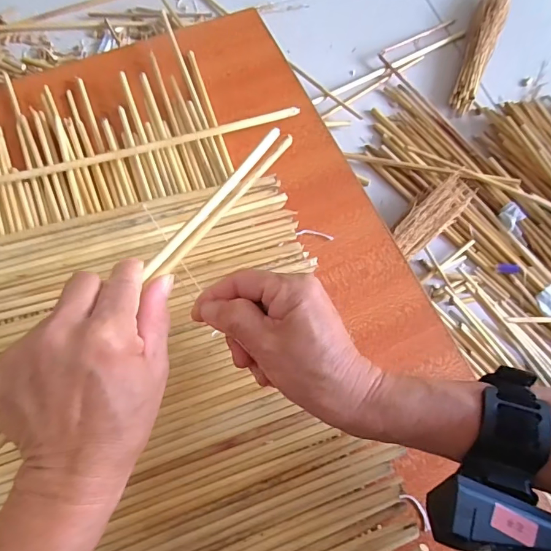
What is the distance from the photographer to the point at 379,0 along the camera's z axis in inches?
34.69

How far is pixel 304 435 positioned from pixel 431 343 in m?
0.148

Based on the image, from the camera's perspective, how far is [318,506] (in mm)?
349

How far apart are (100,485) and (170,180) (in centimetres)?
29.2

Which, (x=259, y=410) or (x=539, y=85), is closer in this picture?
(x=259, y=410)

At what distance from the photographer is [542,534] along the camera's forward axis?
23.2 centimetres

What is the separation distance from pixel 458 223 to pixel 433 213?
0.211ft

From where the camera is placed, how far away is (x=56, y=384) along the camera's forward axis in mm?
229

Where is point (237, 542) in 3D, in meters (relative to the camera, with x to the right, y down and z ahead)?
(-0.029, 0.204, 0.335)

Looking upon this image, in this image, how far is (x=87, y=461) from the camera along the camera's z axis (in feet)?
0.761

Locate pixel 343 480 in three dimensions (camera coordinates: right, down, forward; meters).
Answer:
(0.056, 0.169, 0.363)

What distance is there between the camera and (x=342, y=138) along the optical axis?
76.4 cm

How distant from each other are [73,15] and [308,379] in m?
0.883

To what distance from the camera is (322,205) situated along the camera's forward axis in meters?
0.451

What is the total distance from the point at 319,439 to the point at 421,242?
0.402 meters

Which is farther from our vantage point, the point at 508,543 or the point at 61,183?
the point at 61,183

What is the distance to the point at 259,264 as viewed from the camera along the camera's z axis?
41.2cm

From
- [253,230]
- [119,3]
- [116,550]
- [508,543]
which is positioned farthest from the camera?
[119,3]

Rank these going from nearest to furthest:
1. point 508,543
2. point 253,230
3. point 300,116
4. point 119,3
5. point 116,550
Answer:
point 508,543
point 116,550
point 253,230
point 300,116
point 119,3

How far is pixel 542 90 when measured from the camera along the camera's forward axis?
0.839 m

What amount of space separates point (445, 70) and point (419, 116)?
0.135 m

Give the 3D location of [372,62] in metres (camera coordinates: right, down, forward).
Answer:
(0.181, -0.397, 0.818)
